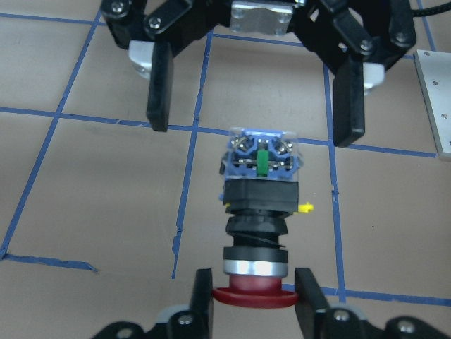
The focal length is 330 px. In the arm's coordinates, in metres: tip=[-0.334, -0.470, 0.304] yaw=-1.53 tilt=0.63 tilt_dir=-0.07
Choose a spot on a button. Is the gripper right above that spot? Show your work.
Button: pixel (259, 205)
Spot straight below the gripper: (252, 288)
Error right in the picture ~ -0.001 m
Error up in the picture ~ 0.025 m
Picture right, in the arm's axes = (cos(yaw), sin(yaw)) = (cos(-1.53), sin(-1.53)) = (0.041, -0.999)
Picture up, in the arm's axes = (-sin(yaw), cos(yaw)) = (0.999, 0.041)
Move = error right * picture right + error up * picture up = -0.001 * (0.041, -0.999) + 0.025 * (0.999, 0.041) = (0.025, 0.002) m
New position = tip + move = (-0.334, -0.470) + (0.025, 0.002) = (-0.309, -0.468) m
Length of the move = sqrt(0.025**2 + 0.002**2) = 0.025 m
Lined up (within 0.02 m)? 0.025 >= 0.02, so no
